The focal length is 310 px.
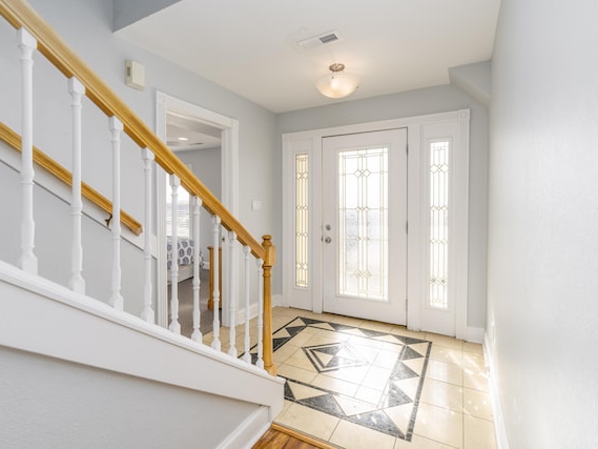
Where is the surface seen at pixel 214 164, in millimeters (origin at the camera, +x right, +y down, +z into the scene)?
(-1644, -1169, 5991)

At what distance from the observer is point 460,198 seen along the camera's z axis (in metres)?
2.91

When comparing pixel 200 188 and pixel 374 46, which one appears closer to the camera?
pixel 200 188

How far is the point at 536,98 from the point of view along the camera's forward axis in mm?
980

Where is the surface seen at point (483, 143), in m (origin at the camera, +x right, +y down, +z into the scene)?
(1.64, -0.72, 2.82)

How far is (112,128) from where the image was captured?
1.04 metres

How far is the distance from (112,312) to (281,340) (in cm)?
217

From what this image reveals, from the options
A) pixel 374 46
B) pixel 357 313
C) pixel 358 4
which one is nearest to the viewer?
pixel 358 4

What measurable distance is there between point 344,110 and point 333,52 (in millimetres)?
1088

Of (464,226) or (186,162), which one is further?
(186,162)

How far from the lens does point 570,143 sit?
2.22 ft

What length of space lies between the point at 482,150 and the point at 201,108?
2.55 meters

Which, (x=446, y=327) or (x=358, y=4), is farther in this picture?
(x=446, y=327)

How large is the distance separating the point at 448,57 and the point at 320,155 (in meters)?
1.52

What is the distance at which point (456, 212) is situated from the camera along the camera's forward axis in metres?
2.93

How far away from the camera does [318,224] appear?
3.59 m

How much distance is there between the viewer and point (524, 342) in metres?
1.12

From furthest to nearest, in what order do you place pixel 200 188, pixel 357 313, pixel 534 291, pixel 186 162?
pixel 186 162 > pixel 357 313 > pixel 200 188 > pixel 534 291

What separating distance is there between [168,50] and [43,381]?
7.65 ft

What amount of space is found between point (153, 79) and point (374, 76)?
1.86m

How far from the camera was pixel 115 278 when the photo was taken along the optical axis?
1035 millimetres

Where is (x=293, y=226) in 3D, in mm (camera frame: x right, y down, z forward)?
(-67, 24, 3752)

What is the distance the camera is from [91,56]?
6.40 feet
